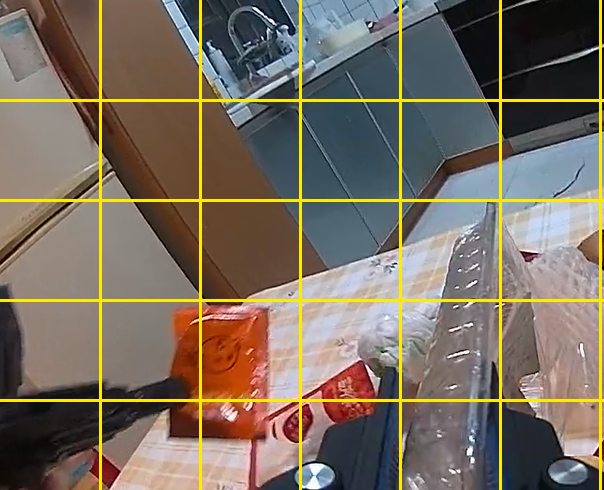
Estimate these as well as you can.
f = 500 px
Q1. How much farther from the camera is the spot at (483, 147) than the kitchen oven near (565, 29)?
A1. 53 centimeters

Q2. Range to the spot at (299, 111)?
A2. 166 centimeters

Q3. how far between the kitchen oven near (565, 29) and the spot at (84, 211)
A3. 180 centimeters

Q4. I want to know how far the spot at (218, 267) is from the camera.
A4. 125 centimeters

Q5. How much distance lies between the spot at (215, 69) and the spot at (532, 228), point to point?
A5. 203 centimeters

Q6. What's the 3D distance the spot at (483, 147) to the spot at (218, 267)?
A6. 148 centimeters

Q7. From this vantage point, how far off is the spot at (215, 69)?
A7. 227 centimeters

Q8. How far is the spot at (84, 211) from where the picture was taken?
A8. 108 centimeters

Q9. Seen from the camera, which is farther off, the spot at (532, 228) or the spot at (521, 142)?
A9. The spot at (521, 142)

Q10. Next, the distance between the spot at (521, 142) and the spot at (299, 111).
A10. 105 centimeters

